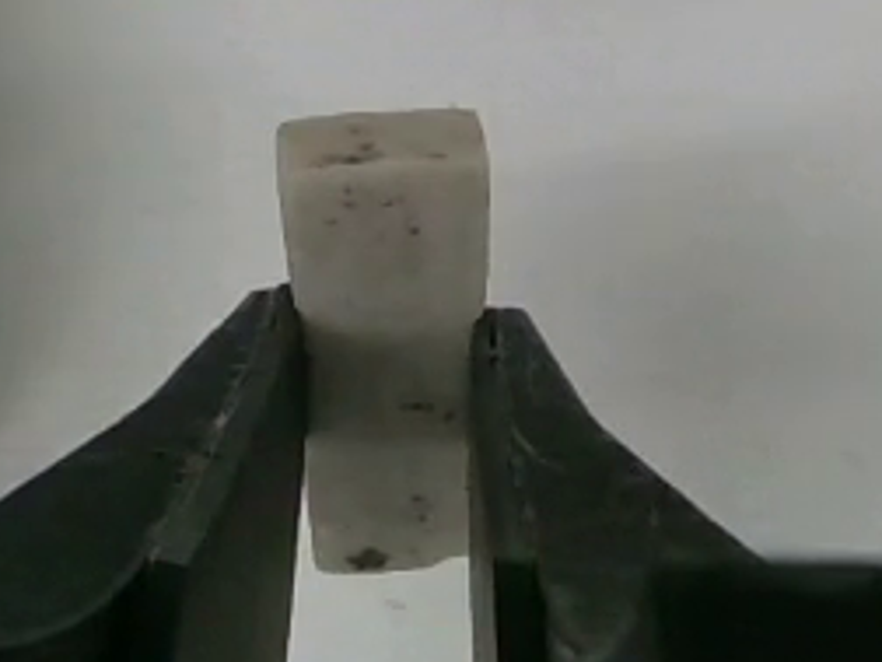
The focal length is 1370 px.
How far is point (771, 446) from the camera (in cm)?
26.8
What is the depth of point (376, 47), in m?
0.252
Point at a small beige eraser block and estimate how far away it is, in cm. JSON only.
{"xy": [383, 194], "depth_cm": 13.3}
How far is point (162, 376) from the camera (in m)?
0.265
